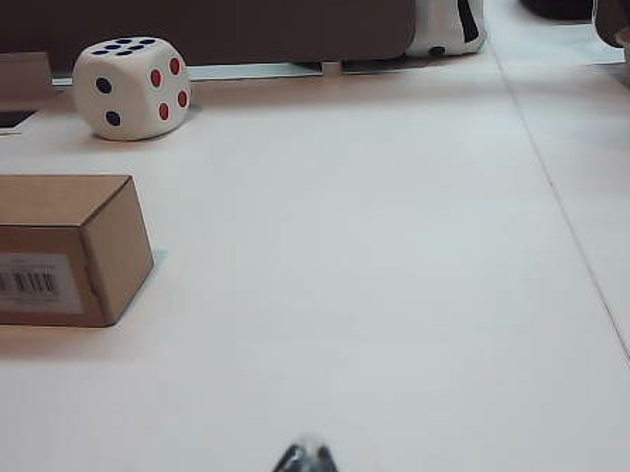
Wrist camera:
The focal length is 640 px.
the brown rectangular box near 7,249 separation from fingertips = 319 mm
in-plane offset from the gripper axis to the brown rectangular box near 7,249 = left 193 mm, down 127 mm
